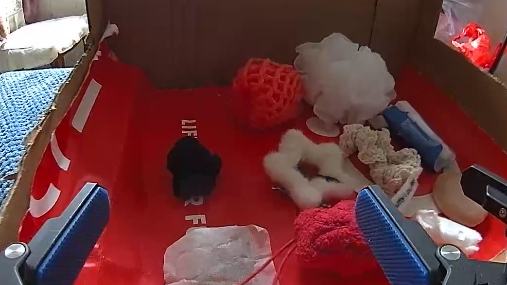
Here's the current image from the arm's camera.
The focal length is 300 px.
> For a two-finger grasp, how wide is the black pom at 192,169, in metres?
about 0.038 metres
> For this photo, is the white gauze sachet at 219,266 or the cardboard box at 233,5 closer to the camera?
the white gauze sachet
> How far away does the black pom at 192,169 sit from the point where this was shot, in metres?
about 0.187 metres
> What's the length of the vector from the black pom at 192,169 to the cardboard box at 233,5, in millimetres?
about 158 millimetres
